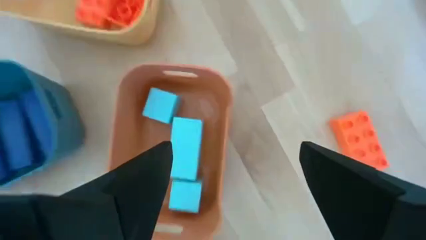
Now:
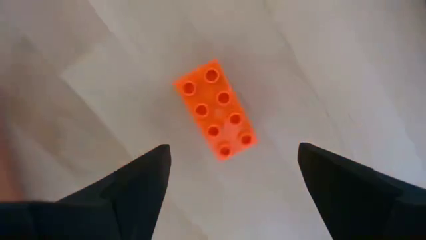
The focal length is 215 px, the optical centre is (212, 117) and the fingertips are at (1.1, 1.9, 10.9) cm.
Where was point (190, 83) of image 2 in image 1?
[350, 121]
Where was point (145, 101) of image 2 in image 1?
[309, 130]
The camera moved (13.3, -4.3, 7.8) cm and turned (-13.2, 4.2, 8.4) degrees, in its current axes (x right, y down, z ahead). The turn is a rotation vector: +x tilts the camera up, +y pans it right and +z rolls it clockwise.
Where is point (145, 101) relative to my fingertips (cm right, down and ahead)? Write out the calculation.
Same point in image 1: (309, 130)
Lens distortion: small
With the camera's turn undone = (309, 130) rotated by (13.2, -4.2, -8.4) degrees = (290, 67)
Shift in x = 290 - 145 = 145 px
Pixels from centre = 290 - 212 = 78 px
Depth = (focal length * move right - pixels from centre * move ahead) / shift = (215 * 13.3 - 78 * 7.8) / 145 = (2859.5 - 608.4) / 145 = 2251.1 / 145 = 15.5 cm
Right of the camera = (x - centre x) * depth / focal length = (145 - 212) * 15.5 / 215 = -4.8 cm
Down from the camera = (y - centre y) * depth / focal length = (101 - 117) * 15.5 / 215 = -1.2 cm
Offset = (right, down, depth) - fingertips = (-4.8, -1.2, 15.5) - (1.1, 1.9, 10.9) = (-5.9, -3.1, 4.6) cm
Between the fingers? no
